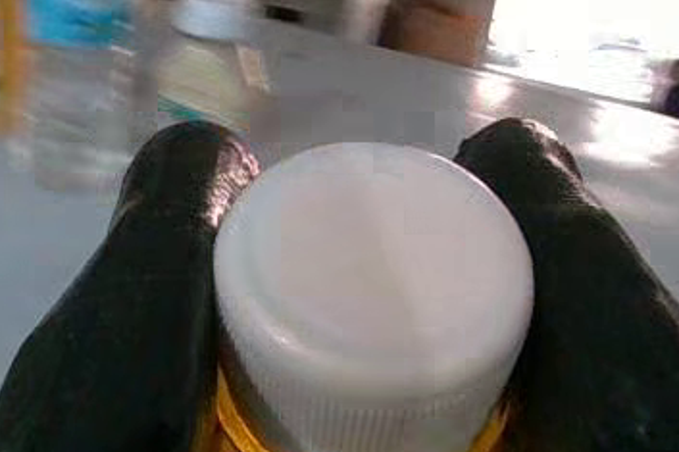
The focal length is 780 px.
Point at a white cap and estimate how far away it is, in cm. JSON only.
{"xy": [377, 268], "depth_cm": 6.4}
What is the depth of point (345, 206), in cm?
6.9
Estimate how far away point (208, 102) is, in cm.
35.3
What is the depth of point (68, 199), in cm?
43.5
